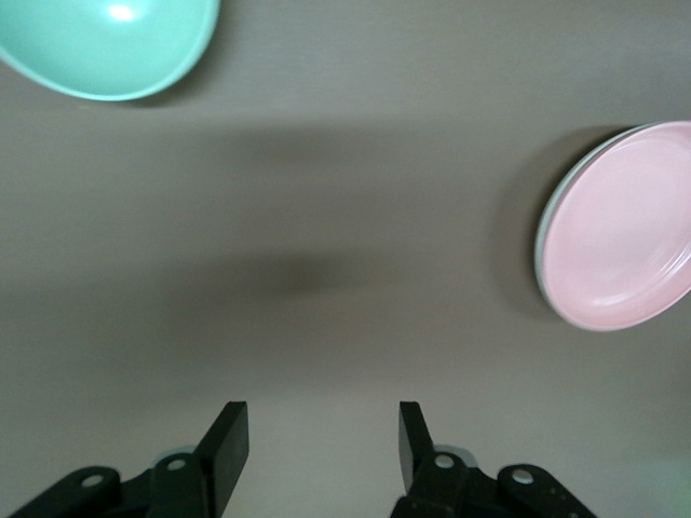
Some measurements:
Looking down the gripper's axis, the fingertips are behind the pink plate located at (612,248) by 25 cm.
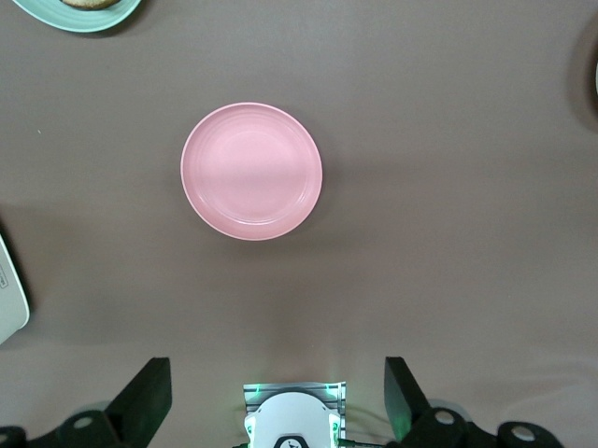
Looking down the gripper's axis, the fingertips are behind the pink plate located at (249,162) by 37 cm.
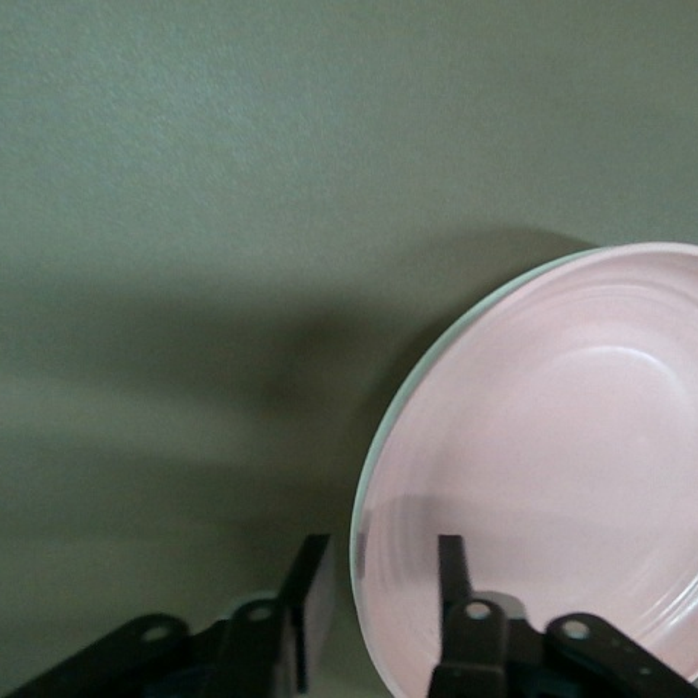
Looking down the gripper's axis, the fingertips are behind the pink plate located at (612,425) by 6 cm.
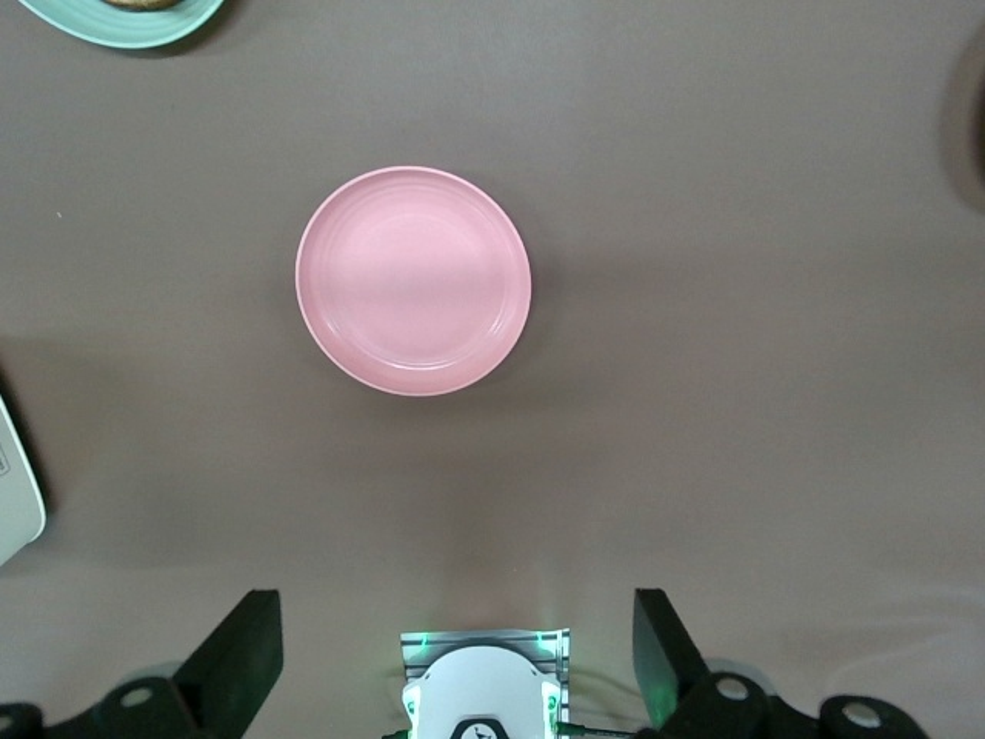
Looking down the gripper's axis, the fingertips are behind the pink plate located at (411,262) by 37 cm.
